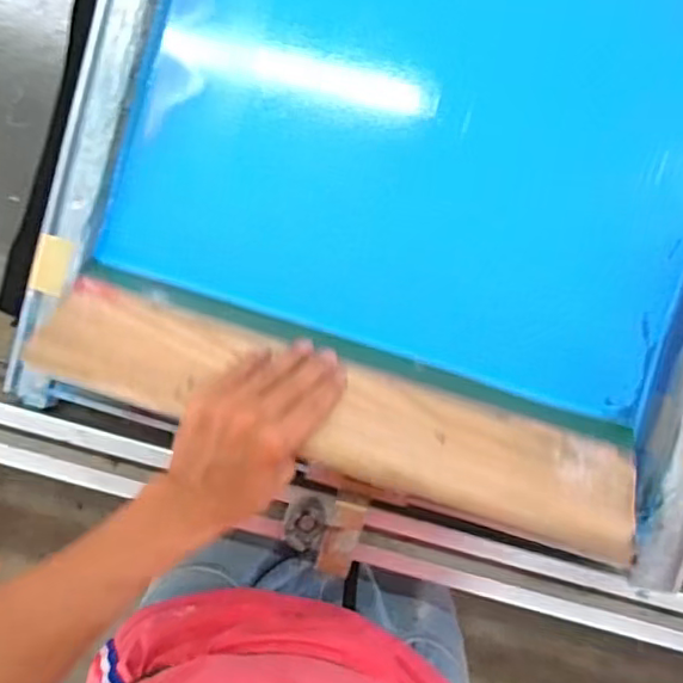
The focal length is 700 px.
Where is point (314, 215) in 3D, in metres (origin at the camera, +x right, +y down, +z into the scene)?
(-0.024, -0.111, 0.619)

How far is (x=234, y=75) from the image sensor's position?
584mm

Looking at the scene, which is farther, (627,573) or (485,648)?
(485,648)

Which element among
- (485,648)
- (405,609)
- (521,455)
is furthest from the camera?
(485,648)

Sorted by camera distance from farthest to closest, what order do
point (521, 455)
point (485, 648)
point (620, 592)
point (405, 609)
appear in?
point (485, 648)
point (405, 609)
point (620, 592)
point (521, 455)

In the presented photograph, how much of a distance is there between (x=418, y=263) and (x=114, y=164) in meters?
0.274

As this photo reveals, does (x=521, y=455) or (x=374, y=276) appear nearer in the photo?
(x=521, y=455)

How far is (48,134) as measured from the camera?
59.9 centimetres

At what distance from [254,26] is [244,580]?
47.5 cm

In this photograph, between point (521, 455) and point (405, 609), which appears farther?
point (405, 609)

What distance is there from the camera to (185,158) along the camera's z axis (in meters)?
0.597

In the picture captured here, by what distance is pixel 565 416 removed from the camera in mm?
560

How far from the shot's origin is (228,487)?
0.478 metres

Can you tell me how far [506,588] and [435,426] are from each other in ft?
0.660

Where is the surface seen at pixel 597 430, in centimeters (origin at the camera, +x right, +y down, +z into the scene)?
(20.2, 7.0, 55.3)

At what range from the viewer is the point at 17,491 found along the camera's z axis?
1392 mm

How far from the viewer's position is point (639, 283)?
1.852ft

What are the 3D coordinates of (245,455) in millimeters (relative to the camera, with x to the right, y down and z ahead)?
(-65, 77, 473)

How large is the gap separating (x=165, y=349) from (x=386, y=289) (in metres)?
0.207

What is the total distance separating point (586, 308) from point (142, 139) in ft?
1.316

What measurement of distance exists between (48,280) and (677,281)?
1.688 feet

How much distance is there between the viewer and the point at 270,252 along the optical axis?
2.054ft

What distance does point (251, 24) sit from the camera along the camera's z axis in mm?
588
